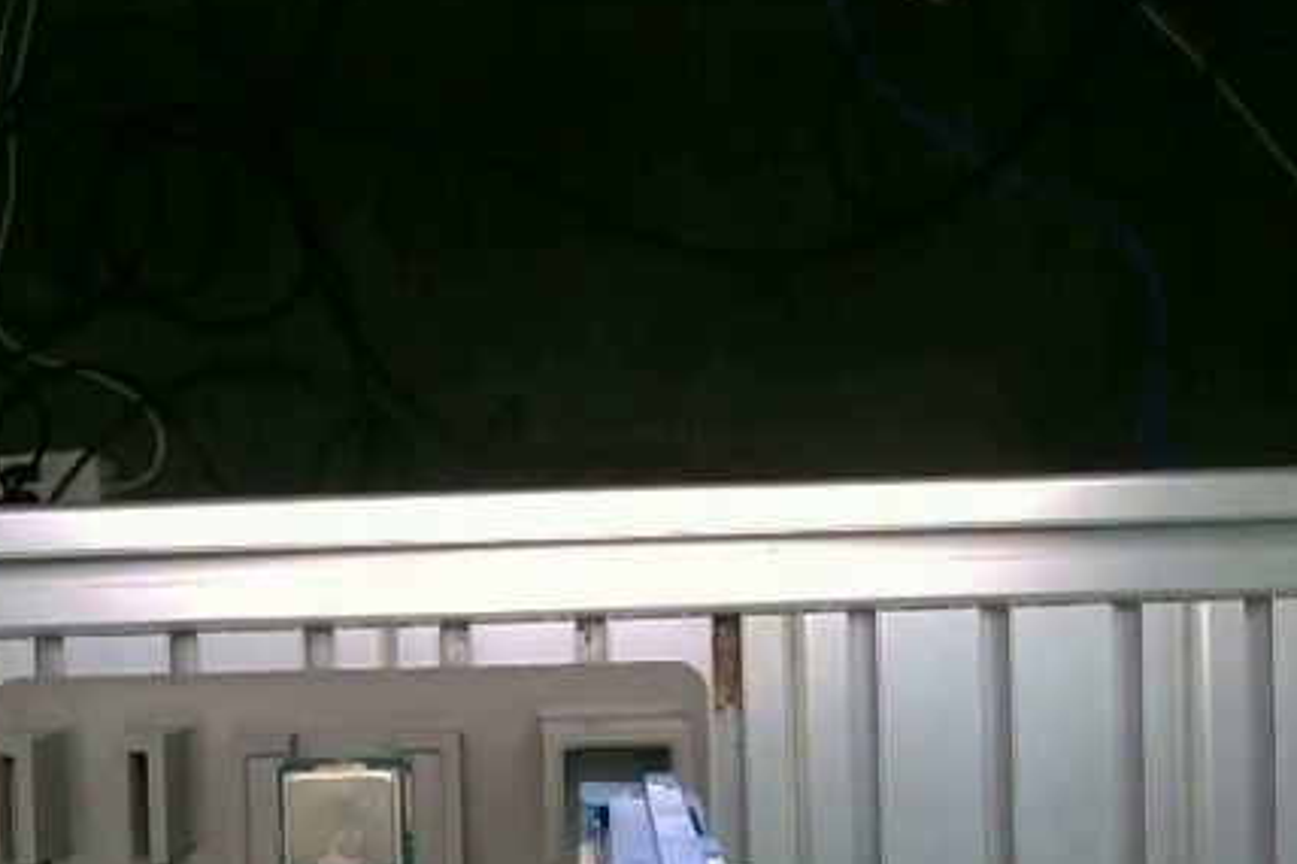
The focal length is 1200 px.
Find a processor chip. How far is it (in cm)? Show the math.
Position in the image: (346, 807)
Endpoints: (284, 827), (408, 823)
Apparent size = √((408 − 284)² + (827 − 823)²) = 124 px
Actual size ≈ 3.5 cm
Depth = focal length × actual size / apparent size = 1200 × 3.5 / 124 = 33.9 cm
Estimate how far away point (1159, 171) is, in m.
1.209
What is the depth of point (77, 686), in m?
0.343
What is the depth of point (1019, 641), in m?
0.356
